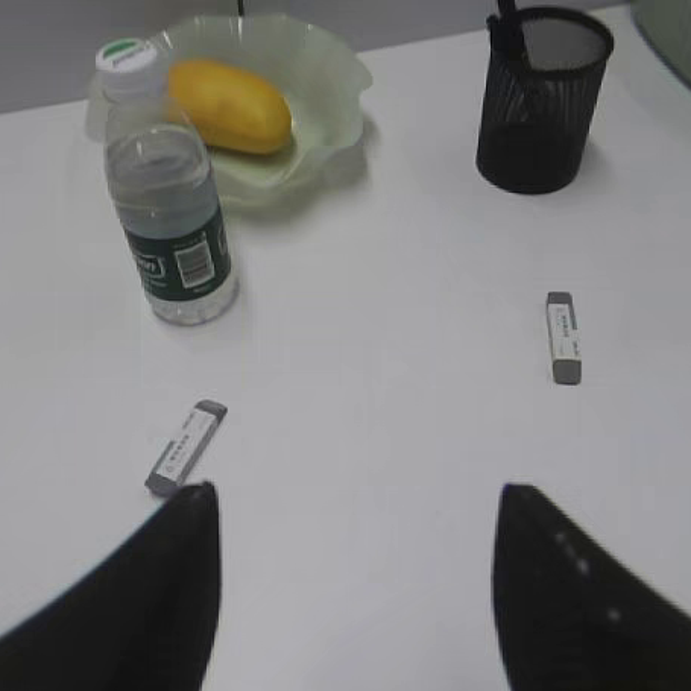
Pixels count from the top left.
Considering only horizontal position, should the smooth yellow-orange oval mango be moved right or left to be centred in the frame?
right

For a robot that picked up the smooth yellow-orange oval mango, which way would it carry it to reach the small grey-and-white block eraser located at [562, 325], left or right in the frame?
right

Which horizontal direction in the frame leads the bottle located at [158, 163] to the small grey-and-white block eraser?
right

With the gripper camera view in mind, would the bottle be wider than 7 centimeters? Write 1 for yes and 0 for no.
0

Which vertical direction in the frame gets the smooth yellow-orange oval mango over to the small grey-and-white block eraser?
down

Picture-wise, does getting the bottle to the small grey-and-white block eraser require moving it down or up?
down

